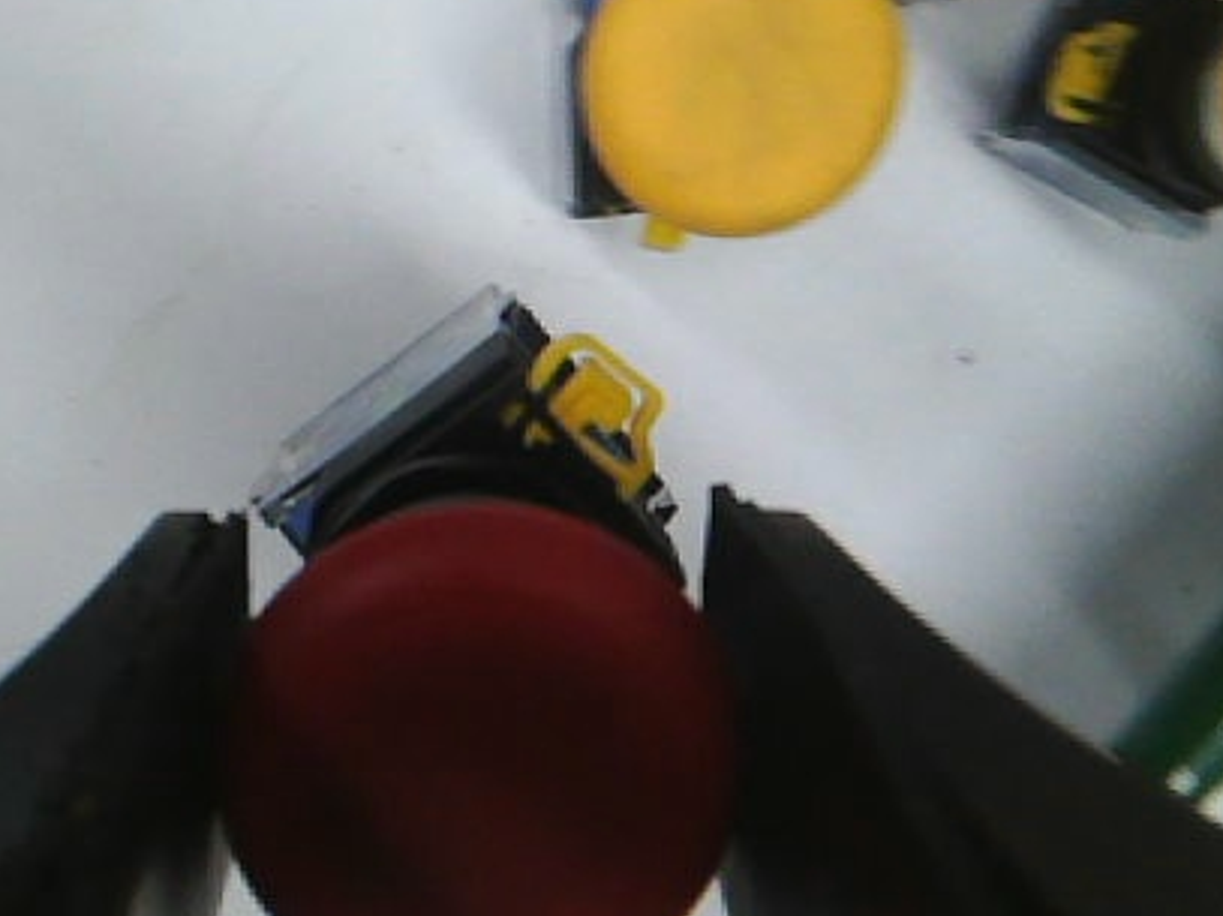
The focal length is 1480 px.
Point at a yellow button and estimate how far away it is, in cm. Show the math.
Position in the image: (746, 52)
Edge pixels: (584, 75), (899, 75)
Size in pixels = 899 - 584 = 315 px
True size ≈ 3.7 cm
Distance = focal length · true size / size in pixels = 1480 · 3.7 / 315 = 17.4 cm
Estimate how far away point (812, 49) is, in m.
0.172
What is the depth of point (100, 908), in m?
0.062
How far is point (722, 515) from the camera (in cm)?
11.8
